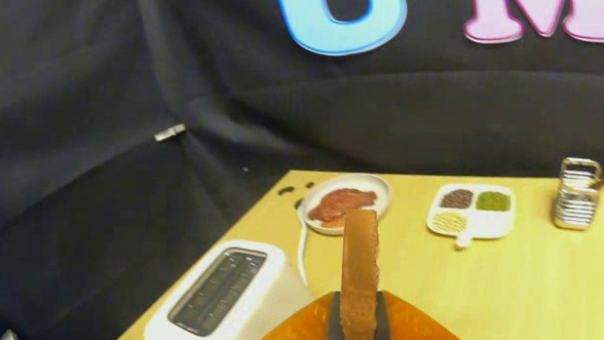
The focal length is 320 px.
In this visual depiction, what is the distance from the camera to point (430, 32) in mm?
539

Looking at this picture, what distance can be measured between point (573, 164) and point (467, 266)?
0.306 meters

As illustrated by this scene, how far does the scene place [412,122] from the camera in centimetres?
67.0

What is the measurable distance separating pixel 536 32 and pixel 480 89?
181 millimetres

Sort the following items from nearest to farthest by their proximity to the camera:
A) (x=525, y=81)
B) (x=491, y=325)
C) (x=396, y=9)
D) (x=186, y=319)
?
(x=186, y=319) → (x=491, y=325) → (x=525, y=81) → (x=396, y=9)

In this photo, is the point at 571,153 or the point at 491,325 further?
the point at 571,153

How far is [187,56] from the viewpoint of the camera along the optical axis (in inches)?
36.29

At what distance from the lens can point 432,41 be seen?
0.548 meters

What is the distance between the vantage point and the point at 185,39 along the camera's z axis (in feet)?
2.916

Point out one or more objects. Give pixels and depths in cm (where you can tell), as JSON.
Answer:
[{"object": "toaster", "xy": [223, 303], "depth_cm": 29.5}, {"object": "bread slice", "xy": [359, 273]}]

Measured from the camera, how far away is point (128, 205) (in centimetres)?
85.6

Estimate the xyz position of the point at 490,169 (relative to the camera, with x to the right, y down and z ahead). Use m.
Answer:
(0.419, -0.002, 0.627)

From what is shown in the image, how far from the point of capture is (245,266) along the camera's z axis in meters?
0.341

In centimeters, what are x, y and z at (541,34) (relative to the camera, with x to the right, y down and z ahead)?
(42.7, -29.6, 41.6)

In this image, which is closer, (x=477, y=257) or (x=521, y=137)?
(x=477, y=257)

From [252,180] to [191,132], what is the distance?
27.9cm

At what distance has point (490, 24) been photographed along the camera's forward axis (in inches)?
18.25

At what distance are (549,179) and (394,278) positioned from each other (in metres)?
0.401
